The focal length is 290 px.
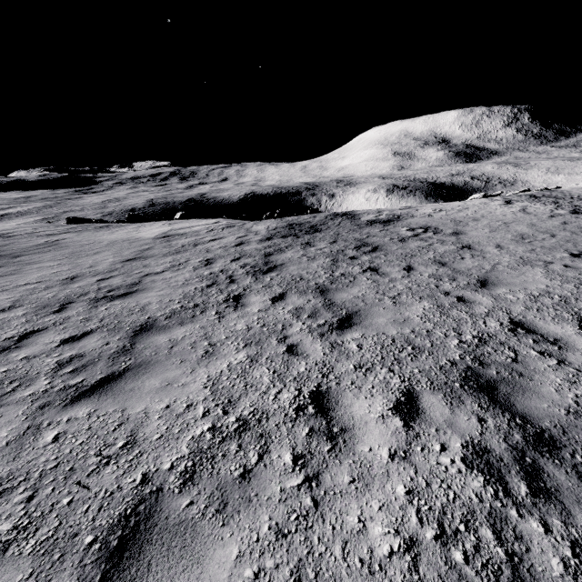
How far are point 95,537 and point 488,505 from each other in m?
3.14

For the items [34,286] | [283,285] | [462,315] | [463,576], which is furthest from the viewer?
[34,286]

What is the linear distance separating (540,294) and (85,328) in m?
9.65

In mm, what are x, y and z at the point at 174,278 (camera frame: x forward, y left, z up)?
(8930, 3586, 377)

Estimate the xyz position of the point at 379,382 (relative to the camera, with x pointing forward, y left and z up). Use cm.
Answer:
(392, -119, -123)

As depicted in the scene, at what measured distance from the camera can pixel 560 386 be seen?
3768 millimetres

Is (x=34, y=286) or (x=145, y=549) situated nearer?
(x=145, y=549)

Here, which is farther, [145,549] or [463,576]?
[145,549]

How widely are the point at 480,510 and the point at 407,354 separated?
2.34 metres

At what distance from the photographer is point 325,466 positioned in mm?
2785

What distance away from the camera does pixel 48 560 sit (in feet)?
7.03

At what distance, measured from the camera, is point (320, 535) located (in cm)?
224

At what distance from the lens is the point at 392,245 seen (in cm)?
1099

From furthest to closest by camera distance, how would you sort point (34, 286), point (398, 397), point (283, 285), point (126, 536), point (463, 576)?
point (34, 286)
point (283, 285)
point (398, 397)
point (126, 536)
point (463, 576)

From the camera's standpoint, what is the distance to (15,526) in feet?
7.80

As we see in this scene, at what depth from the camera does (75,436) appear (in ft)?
10.7

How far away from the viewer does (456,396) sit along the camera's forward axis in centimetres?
360

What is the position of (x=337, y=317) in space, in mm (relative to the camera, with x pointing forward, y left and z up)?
(5945, -957, -548)

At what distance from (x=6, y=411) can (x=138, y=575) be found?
3043mm

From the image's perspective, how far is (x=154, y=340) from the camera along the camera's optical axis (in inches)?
211

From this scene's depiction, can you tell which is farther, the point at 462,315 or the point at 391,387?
the point at 462,315

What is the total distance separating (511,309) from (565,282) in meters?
2.43

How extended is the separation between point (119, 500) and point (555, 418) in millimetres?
4530
